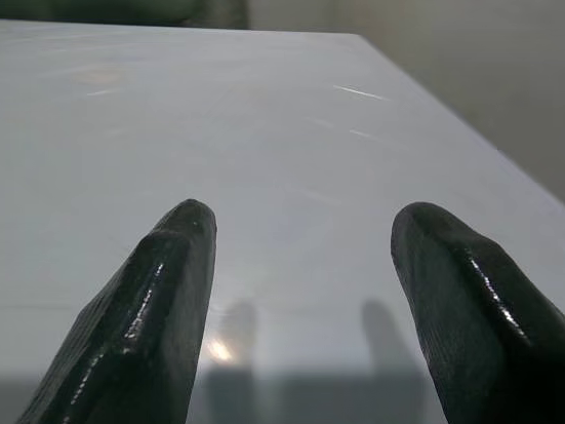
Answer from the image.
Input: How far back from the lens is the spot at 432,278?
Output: 8.3 cm
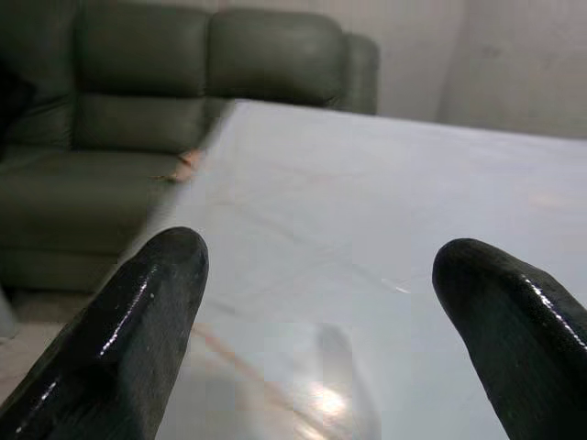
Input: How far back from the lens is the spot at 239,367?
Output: 17.4 cm
